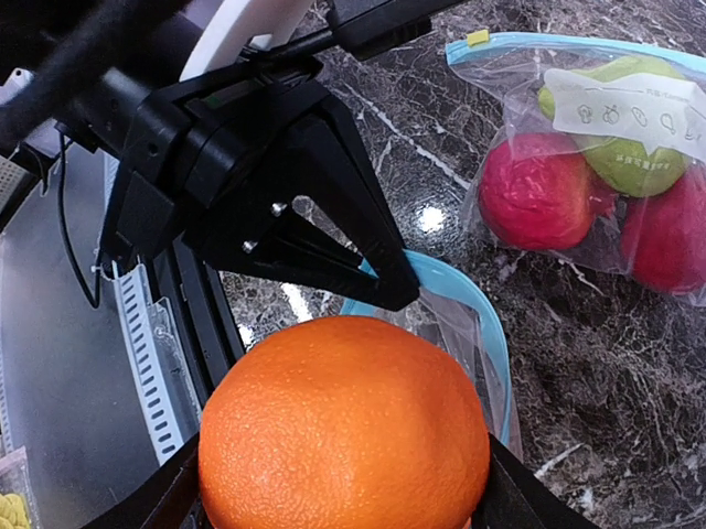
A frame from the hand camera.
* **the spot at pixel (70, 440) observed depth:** 31.9 centimeters.
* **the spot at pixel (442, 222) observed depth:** 25.8 centimeters.
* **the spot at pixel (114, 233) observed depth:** 9.9 centimeters.
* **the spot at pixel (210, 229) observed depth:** 12.4 centimeters.
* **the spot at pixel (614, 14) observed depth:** 25.5 centimeters.
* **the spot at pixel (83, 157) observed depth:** 47.0 centimeters.
